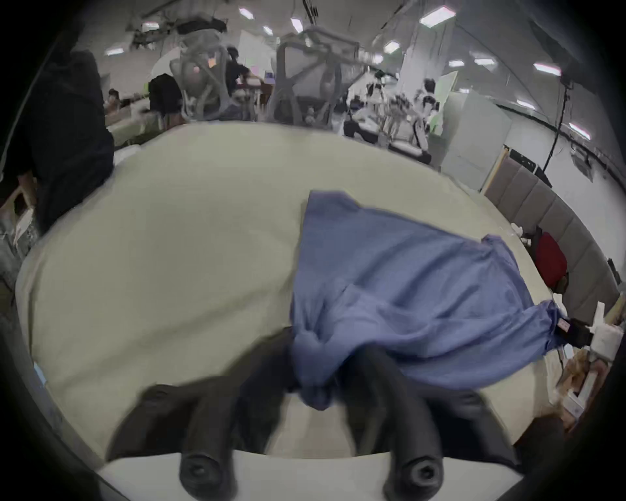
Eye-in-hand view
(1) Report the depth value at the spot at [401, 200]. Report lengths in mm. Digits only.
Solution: 414
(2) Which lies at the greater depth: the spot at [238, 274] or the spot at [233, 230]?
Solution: spot at [233, 230]
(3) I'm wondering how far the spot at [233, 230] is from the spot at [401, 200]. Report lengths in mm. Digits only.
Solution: 382
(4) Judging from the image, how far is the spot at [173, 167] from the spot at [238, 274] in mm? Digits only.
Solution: 402
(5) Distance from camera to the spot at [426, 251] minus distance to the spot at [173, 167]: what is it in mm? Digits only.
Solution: -135
